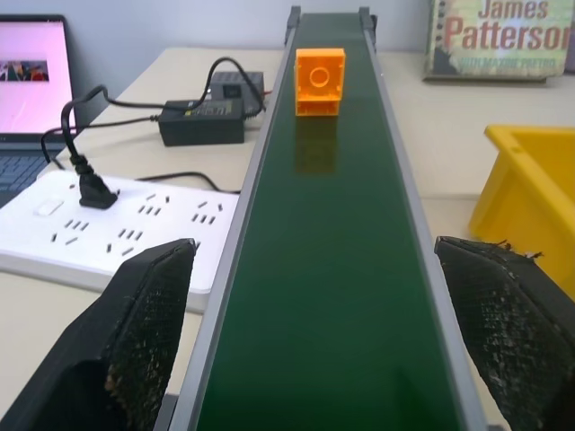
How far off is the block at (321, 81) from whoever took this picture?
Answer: roughly 23.7 centimeters
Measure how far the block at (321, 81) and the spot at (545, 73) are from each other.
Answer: roughly 40.2 centimeters
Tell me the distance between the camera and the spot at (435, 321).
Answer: roughly 13.2 centimeters
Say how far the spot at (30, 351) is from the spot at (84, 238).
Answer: roughly 7.3 centimeters
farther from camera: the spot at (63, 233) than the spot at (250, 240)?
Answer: yes
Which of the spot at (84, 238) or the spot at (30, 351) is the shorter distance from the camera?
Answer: the spot at (30, 351)
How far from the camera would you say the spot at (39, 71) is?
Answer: roughly 69.6 centimeters
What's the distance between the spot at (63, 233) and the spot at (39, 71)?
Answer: roughly 64.1 centimeters
